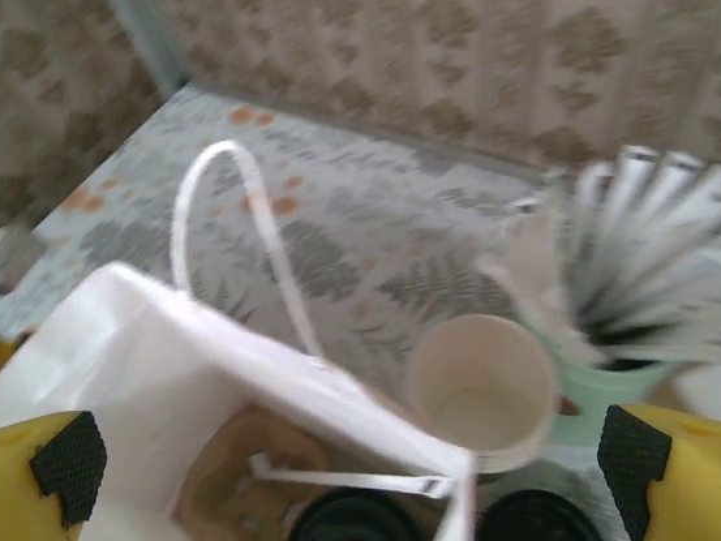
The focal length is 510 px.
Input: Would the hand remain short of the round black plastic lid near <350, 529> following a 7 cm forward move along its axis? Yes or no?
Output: yes
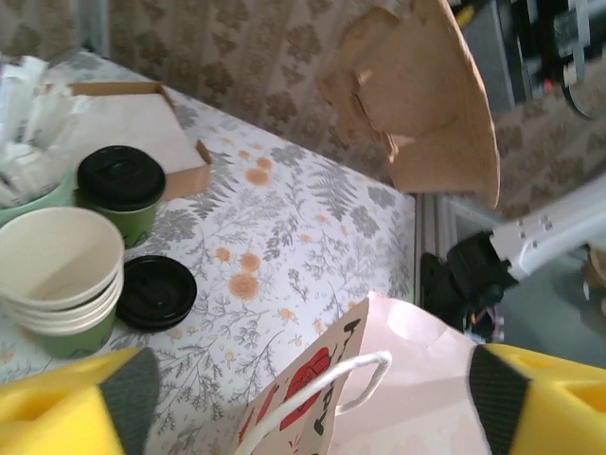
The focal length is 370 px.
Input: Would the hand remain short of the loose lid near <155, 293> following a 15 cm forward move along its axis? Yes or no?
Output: yes
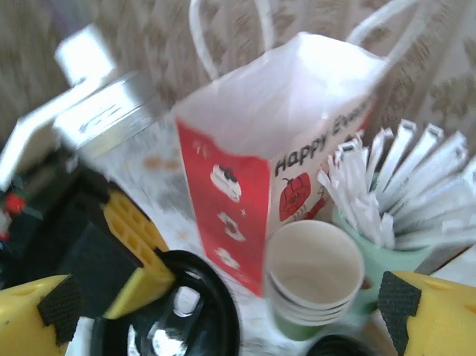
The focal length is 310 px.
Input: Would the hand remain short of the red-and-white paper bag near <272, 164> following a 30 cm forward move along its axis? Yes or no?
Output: no
